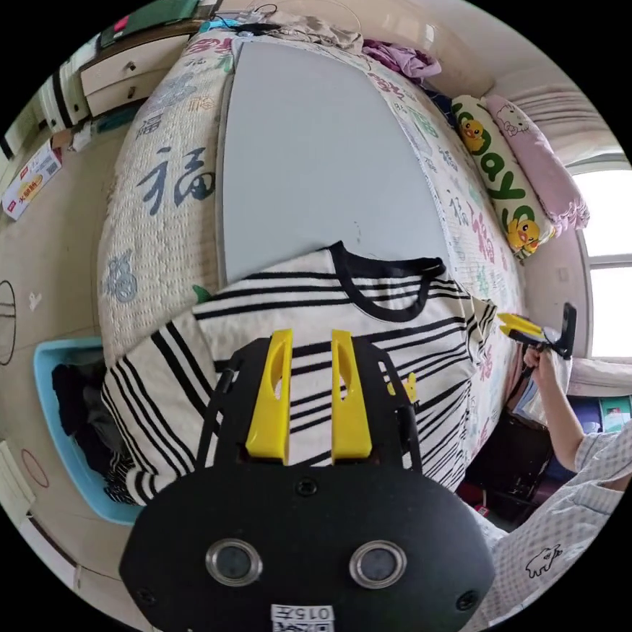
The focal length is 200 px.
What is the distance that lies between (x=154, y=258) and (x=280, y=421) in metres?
0.243

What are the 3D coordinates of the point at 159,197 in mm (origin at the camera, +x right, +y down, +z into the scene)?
(-201, -158, 191)

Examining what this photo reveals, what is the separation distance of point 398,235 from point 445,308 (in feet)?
0.552

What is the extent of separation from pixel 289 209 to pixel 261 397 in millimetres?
241

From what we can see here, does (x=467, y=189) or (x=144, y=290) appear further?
(x=467, y=189)

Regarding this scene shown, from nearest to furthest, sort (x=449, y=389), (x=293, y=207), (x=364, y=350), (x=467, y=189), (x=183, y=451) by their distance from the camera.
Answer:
(x=364, y=350) < (x=183, y=451) < (x=293, y=207) < (x=449, y=389) < (x=467, y=189)

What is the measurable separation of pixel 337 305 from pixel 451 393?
333mm

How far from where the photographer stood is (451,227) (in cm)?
44.8

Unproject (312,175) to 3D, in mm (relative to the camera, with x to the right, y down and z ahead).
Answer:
(-4, -210, 265)

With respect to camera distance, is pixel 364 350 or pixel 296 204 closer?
pixel 364 350

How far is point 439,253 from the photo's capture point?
0.391 metres

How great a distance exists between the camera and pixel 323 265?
243mm

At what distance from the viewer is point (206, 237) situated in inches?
8.46

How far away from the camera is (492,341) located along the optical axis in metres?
0.529

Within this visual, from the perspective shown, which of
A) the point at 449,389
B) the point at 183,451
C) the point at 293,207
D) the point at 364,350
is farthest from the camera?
the point at 449,389

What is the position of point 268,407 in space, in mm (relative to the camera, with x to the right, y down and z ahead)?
(-19, 35, 73)

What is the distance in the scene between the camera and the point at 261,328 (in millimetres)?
208

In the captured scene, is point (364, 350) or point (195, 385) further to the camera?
point (195, 385)

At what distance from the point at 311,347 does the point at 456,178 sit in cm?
80.2

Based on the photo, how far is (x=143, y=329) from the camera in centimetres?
18.1

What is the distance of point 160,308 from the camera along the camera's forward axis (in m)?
0.190

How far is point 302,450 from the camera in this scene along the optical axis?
218 mm

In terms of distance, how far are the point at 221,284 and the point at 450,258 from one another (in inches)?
19.05
